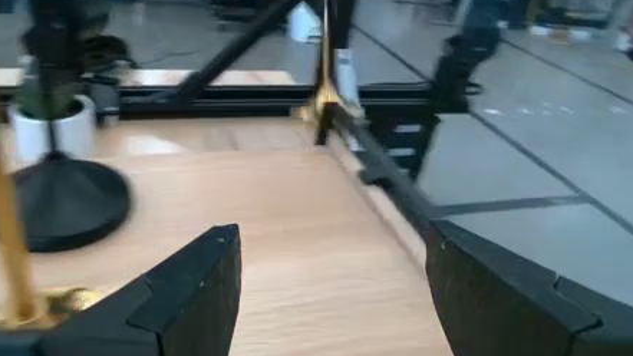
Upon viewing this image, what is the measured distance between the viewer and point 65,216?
0.705 ft

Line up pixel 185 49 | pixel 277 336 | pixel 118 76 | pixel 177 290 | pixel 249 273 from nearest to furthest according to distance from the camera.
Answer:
pixel 177 290
pixel 277 336
pixel 249 273
pixel 118 76
pixel 185 49

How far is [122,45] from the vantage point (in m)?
0.744

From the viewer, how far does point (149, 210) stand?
0.247 m

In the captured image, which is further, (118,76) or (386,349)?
(118,76)

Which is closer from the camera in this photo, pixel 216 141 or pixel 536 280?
pixel 536 280

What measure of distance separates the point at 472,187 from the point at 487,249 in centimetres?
226.8

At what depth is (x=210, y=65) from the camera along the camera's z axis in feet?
2.069

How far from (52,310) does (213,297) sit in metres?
0.131

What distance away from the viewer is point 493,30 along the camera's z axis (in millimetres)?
724

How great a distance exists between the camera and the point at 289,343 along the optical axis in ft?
0.635

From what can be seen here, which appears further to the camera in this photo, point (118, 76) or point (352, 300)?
point (118, 76)

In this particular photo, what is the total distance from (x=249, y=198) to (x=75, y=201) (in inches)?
3.66

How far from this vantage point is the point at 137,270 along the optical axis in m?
0.210

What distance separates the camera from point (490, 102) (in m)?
3.226

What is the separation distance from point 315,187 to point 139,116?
41.6cm

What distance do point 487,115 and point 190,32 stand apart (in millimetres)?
2217

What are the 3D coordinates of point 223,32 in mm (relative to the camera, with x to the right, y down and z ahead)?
(-741, -1152, 3605)

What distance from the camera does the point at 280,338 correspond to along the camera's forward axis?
0.196 m

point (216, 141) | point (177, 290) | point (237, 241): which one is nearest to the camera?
point (177, 290)

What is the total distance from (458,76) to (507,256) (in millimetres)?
738

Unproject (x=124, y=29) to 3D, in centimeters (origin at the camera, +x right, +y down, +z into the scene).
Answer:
(-139.5, -107.6, 325.8)

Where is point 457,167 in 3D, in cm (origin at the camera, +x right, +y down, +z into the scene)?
(70.9, -5.5, 238.6)
